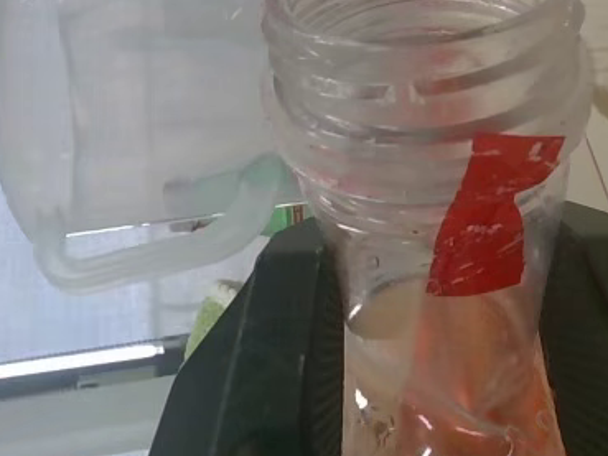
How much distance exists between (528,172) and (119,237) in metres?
0.326

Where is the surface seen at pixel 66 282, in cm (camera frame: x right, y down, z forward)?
(-12.8, 2.9, 37.7)

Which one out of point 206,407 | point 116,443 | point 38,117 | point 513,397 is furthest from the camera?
point 116,443

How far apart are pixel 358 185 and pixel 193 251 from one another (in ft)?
1.030

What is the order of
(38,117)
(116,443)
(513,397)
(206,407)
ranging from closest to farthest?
1. (206,407)
2. (513,397)
3. (38,117)
4. (116,443)

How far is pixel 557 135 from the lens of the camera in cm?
6.7

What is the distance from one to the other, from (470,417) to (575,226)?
0.031m

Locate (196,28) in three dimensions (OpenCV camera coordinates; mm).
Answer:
(-57, -106, 348)

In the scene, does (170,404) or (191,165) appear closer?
(170,404)

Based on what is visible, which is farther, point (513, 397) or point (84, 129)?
point (84, 129)

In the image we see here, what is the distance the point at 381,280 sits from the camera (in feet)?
0.259

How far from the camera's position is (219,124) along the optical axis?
35.1 centimetres

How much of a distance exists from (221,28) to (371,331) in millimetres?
293

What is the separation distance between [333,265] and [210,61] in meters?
0.286

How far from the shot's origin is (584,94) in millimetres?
69

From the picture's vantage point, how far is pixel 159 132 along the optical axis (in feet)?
1.143

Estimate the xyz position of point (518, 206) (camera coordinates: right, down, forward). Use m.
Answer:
(0.023, -0.002, 0.069)

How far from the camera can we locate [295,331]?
6.7 centimetres

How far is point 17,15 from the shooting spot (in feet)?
1.129

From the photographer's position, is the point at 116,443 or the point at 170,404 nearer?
the point at 170,404

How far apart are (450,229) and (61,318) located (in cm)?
75.3

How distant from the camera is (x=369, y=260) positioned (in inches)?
3.05

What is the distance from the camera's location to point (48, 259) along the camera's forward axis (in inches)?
14.51
